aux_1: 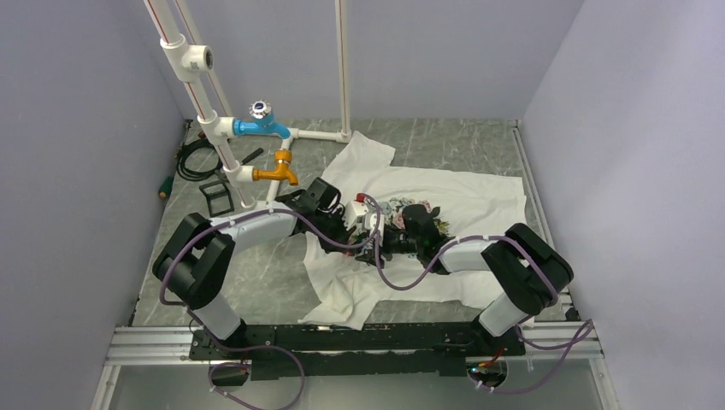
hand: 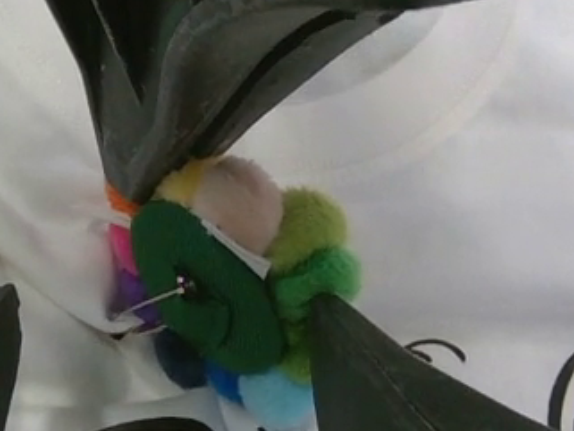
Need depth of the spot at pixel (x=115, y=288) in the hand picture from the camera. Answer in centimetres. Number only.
18.8
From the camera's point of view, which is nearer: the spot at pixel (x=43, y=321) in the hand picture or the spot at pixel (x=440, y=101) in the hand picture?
spot at pixel (x=43, y=321) in the hand picture
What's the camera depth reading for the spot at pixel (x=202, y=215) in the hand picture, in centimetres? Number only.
14.0
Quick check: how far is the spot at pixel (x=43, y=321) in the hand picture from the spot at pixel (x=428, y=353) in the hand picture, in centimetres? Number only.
9.9
